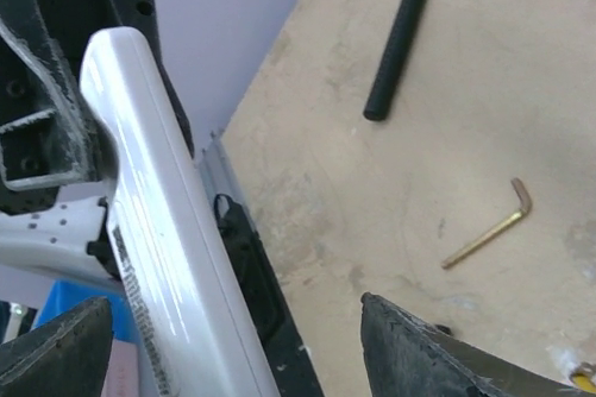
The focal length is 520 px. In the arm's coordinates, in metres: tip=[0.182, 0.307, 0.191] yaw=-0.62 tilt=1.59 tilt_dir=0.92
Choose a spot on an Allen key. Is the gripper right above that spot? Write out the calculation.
Allen key: at (522, 209)
Where the gripper would land: (233, 307)
Offset right in the picture ≈ 0.022 m
Offset up in the picture ≈ 0.105 m
Picture right, in the arm's axes = (cos(yaw), sin(yaw)) = (cos(-0.62), sin(-0.62)) = (0.814, -0.581)
Picture up, in the arm's axes = (-sin(yaw), cos(yaw)) = (0.581, 0.814)
Move = offset right · picture right + offset up · picture up = 0.022 · (0.814, -0.581) + 0.105 · (0.581, 0.814) = (0.079, 0.073) m
Target = tip + move = (0.182, 0.307) + (0.079, 0.073) = (0.261, 0.380) m
Length of the move = √(0.079² + 0.073²) = 0.108 m
Lined up (within 0.02 m)? 0.108 ≥ 0.02, so no
